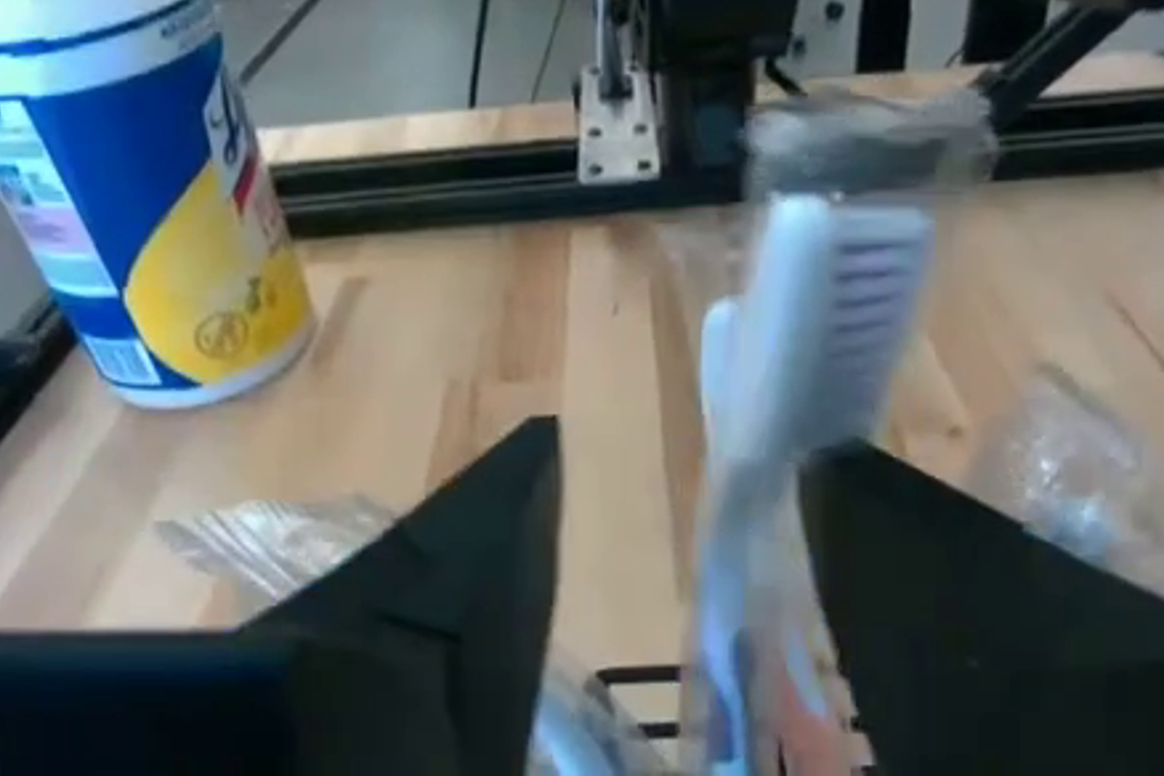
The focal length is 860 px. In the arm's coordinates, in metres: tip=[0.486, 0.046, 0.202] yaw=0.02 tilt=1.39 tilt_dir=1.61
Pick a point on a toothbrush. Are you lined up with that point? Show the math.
Toothbrush: pixel (793, 394)
Going straight down, the gripper lands: below the image
Error right in the image ≈ 0.014 m
Error up in the image ≈ 0.002 m
Image right, in the arm's axes = (cos(yaw), sin(yaw)) = (cos(0.02), sin(0.02)) = (1.000, 0.020)
Image up, in the arm's axes = (-sin(yaw), cos(yaw)) = (-0.020, 1.000)
Move = error right × image right + error up × image up = 0.014 × (1.000, 0.020) + 0.002 × (-0.020, 1.000) = (0.014, 0.002) m
New position = tip + move = (0.486, 0.046) + (0.014, 0.002) = (0.500, 0.048) m
Distance to move = √(0.014² + 0.002²) = 0.014 m
Lined up (within 0.02 m)? 0.014 < 0.02, so yes
